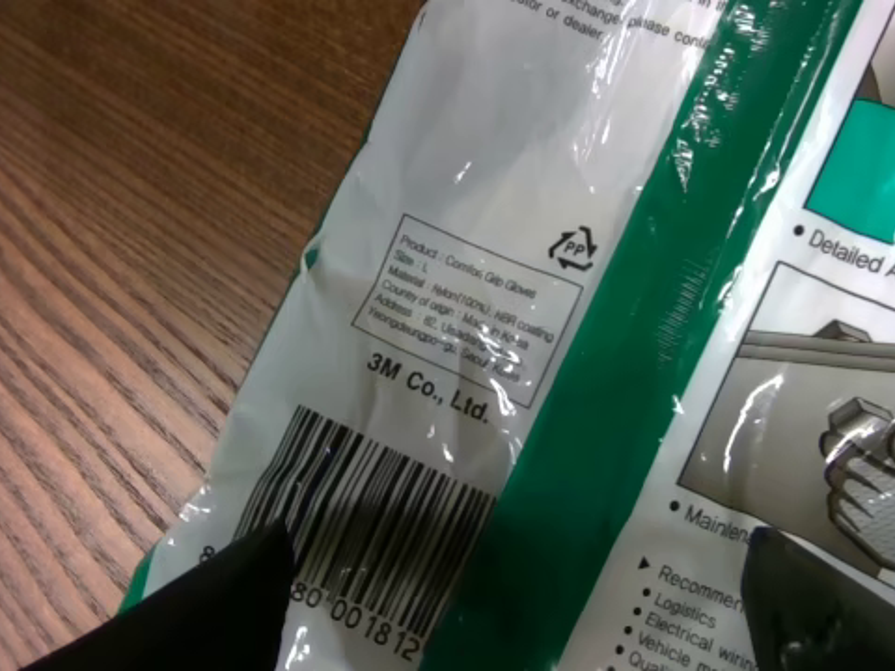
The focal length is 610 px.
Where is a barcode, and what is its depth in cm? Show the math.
Position in the image: (385, 520)
Edges: (260, 478), (457, 572)
Apparent span = sqrt((457 - 260)^2 + (572 - 478)^2) = 218 px
Physical span: about 3.9 cm
Depth = focal length * physical span / apparent span = 610 * 3.9 / 218 = 10.9 cm
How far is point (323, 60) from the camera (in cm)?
13.1
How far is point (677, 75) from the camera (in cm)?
10.4
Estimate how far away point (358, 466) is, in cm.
10.4
